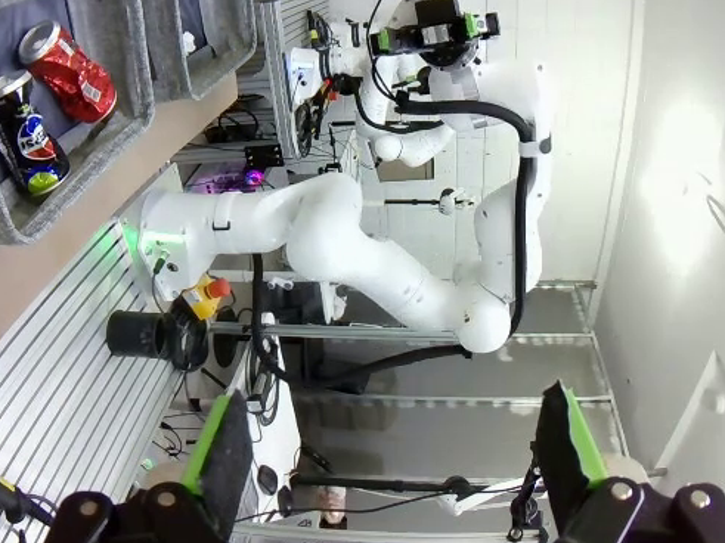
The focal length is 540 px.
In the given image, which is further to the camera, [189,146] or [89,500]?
[189,146]

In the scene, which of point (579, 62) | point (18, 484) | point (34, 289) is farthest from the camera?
point (579, 62)

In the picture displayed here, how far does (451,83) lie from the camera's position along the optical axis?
713 mm

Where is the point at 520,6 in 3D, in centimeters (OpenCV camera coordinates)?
(99.0, -166.0, 296.8)

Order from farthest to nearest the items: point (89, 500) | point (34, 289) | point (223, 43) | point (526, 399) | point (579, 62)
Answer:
point (526, 399)
point (579, 62)
point (223, 43)
point (34, 289)
point (89, 500)

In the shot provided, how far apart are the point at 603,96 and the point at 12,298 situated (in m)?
3.548

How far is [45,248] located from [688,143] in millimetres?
2848

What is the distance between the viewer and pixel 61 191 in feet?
1.424

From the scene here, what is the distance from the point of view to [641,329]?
308.0 centimetres

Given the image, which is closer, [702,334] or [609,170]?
[702,334]

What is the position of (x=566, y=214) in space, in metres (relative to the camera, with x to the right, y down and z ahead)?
(1.489, -0.413, 3.702)

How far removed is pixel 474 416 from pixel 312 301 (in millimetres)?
1524

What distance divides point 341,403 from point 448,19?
310.0 centimetres

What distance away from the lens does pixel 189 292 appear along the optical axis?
1.044 m

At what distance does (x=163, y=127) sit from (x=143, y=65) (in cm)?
19.8

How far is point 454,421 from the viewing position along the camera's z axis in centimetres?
332.5

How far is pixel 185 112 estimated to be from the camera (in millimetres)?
798

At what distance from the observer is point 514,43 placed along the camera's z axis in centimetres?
310.7

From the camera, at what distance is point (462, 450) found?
10.331 ft

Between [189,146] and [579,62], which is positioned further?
[579,62]

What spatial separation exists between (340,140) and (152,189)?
1658 mm

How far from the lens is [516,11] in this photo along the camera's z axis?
9.794 feet

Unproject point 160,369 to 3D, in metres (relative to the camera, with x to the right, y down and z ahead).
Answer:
(-0.404, 0.197, 1.004)
